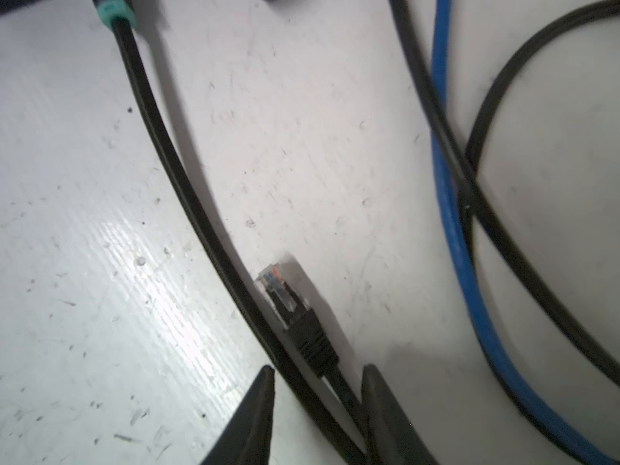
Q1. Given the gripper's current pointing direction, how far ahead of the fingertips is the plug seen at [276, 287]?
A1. 1.8 cm

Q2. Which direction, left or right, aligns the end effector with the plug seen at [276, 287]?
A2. Left

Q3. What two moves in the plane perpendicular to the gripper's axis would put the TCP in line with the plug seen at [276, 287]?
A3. Left: 1.5 cm; up: 2.4 cm

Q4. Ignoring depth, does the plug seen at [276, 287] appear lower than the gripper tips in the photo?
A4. No

